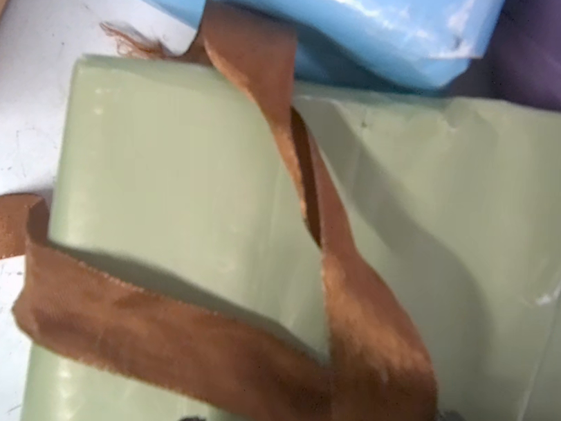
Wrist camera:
1. For the log: distance between the loose brown ribbon at (162, 324) and the olive green box at (162, 174)?
approx 3.0 cm
2. How far is it from the surface at (272, 139) over to the surface at (499, 177)?
I'd say 5.2 cm.
3. How far from the camera would you say the olive green box at (162, 174) is?
The depth is 10.6 cm.
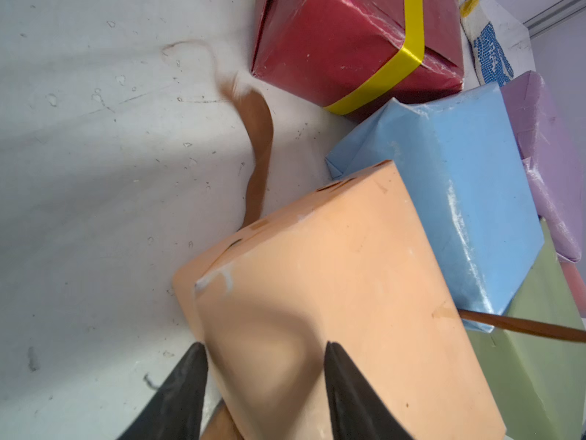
4. For the log: distance between the blue-dotted glove at (491, 57) and the dark red box at (342, 49)?
approx 40.8 cm
5. How far is it from the peach orange box at (342, 285) over to the surface at (136, 321)?
I'd say 10.3 cm.
6. How far from the camera would you say the peach orange box at (342, 285) is?
The depth is 10.7 cm.
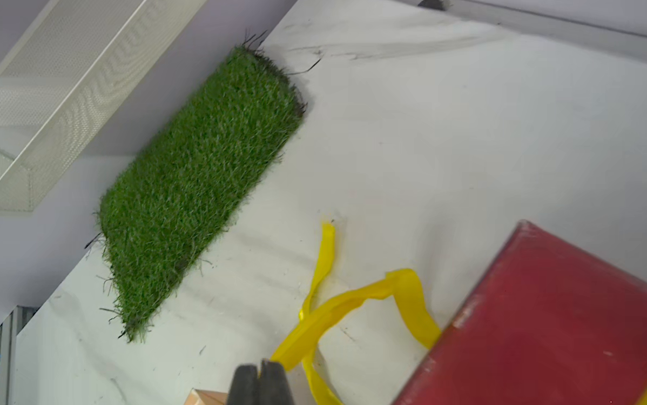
7. For the log: distance between the marble at (403, 142) and the surface at (456, 74)?
approx 7.3 cm
8. How far is it from the surface at (608, 42) over to the surface at (627, 99)?
I'd say 5.9 cm.
9. How far from the camera would you say the marble at (403, 142) is?
The depth is 34.5 cm.
